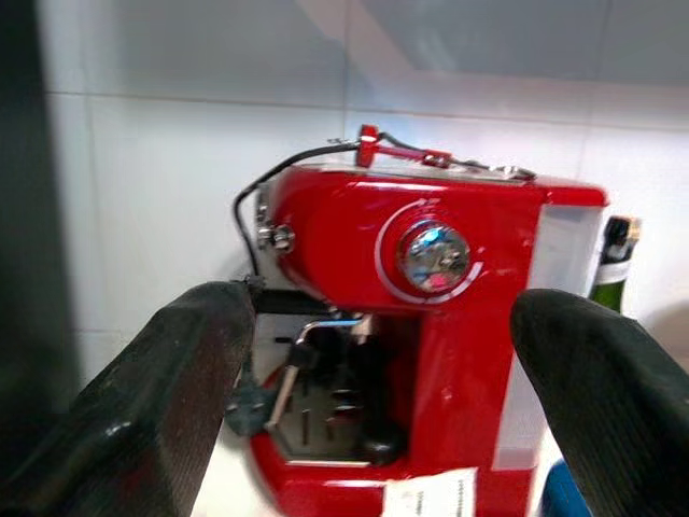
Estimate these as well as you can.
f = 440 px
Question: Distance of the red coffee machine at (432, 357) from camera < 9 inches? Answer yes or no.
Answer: no

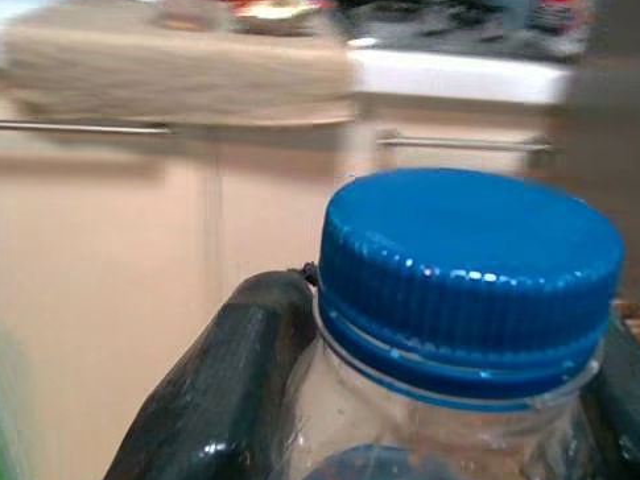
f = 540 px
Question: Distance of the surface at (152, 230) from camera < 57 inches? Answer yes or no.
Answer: yes

